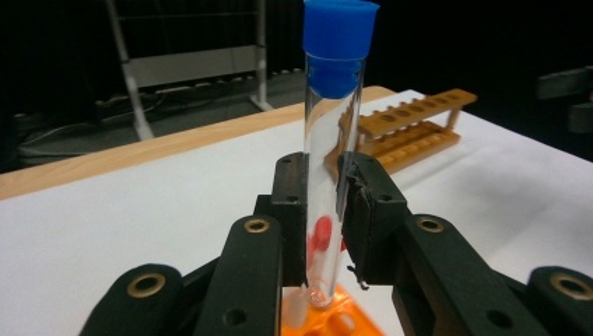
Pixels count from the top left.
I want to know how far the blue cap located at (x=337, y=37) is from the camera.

Looks like 5.7cm.

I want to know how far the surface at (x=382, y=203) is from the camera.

Looks like 7.1cm.

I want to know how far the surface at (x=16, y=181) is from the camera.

Looks like 40.1cm.

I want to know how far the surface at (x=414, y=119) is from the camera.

Looks like 39.2cm.

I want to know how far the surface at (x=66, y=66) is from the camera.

Looks like 135.9cm.

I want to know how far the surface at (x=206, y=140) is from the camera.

Looks like 51.4cm.

